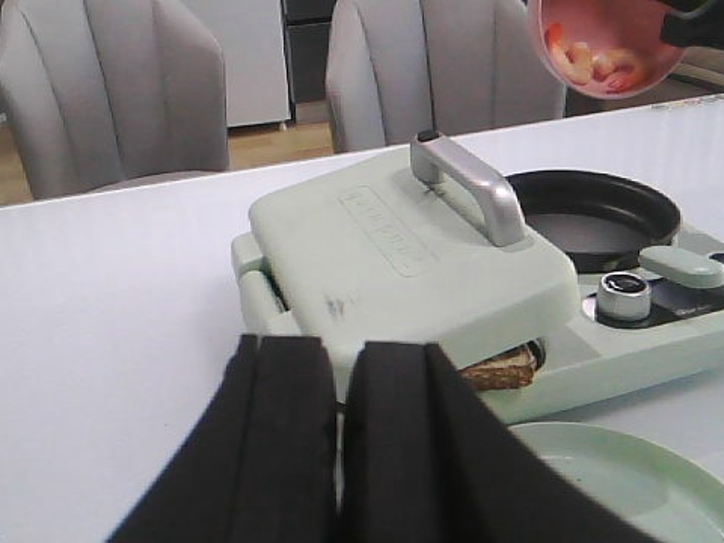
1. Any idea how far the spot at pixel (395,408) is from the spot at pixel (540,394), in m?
0.380 meters
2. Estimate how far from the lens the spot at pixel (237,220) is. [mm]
810 millimeters
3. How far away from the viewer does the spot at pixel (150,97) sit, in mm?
1709 millimeters
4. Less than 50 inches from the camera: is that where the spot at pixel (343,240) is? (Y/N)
Y
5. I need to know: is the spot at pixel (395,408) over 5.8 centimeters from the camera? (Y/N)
Y
